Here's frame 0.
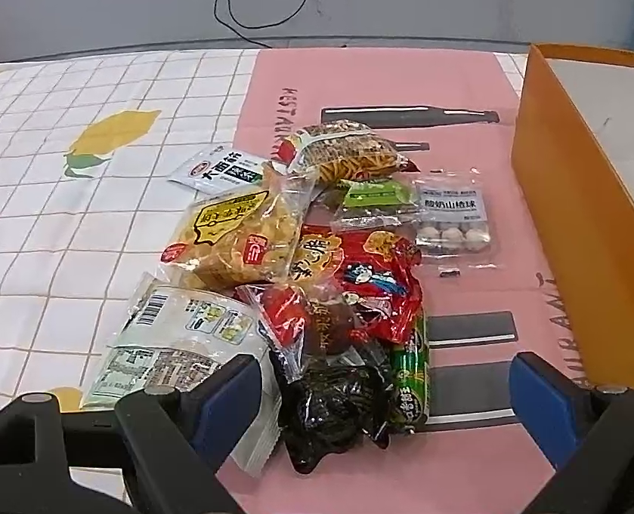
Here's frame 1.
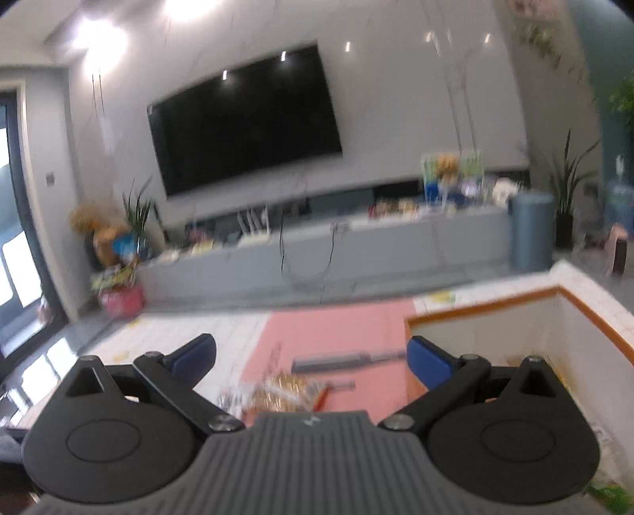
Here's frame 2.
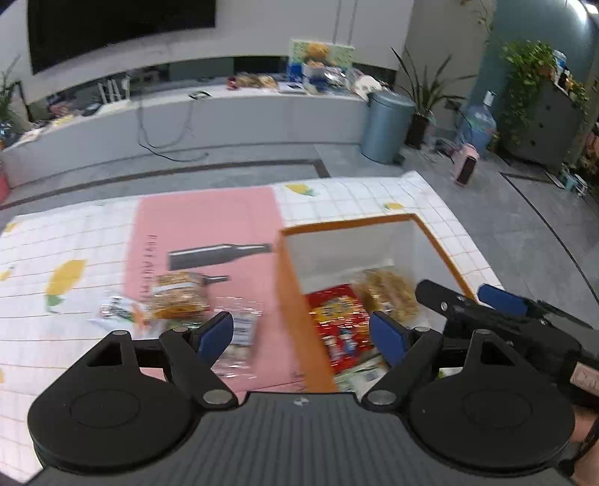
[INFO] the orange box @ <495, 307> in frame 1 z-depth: 27.9 centimetres
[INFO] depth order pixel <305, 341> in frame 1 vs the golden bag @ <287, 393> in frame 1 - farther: pixel <305, 341> in frame 1
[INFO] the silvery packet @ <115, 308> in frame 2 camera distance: 34.6 centimetres
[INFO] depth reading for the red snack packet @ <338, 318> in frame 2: 36.0 centimetres
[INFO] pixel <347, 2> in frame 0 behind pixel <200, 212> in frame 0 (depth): 110.9 centimetres
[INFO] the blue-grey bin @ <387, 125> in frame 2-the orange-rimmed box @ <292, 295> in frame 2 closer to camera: the orange-rimmed box
